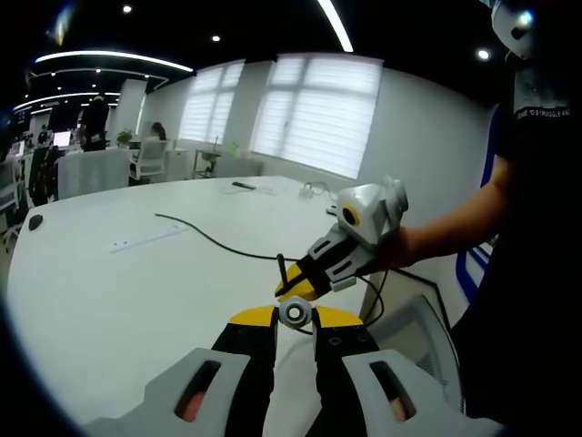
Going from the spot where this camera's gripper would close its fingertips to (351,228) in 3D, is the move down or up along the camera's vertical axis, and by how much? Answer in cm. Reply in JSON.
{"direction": "up", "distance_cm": 4.9}

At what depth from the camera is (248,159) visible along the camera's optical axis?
6.360 ft

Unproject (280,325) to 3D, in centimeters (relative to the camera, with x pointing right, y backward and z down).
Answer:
(-2.7, -33.9, 20.7)

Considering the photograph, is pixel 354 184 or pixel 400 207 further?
pixel 354 184

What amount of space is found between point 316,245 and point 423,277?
108.42 inches

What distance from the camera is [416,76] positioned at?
1.653 meters

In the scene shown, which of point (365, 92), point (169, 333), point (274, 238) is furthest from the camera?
point (365, 92)

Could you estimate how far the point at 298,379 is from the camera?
0.762 ft

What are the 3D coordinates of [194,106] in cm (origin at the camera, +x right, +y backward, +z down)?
(-237.4, -353.9, -270.7)

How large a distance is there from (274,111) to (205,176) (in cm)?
157.9

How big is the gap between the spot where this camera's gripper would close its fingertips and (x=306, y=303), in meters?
0.006

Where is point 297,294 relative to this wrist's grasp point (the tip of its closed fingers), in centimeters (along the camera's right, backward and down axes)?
(0.1, -10.8, 3.2)

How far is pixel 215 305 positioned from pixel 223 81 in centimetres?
430.5

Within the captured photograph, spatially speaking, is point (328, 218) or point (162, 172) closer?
point (328, 218)

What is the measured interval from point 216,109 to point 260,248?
12.502 ft

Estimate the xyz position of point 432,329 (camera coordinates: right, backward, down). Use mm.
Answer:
(205, -196, 161)

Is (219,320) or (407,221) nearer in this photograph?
(219,320)

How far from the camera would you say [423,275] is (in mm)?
2198

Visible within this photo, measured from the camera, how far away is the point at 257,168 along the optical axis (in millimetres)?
2956

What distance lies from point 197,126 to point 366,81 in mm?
3503

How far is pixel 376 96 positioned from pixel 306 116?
3.429ft

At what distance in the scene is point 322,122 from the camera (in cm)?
241.7

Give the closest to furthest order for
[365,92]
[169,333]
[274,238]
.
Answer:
1. [169,333]
2. [274,238]
3. [365,92]

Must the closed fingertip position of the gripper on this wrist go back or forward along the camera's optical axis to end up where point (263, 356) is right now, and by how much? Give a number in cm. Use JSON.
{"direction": "back", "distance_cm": 5.4}

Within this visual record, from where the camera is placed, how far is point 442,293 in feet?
5.892

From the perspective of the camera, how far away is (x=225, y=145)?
128.04 inches

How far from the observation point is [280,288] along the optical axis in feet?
0.789
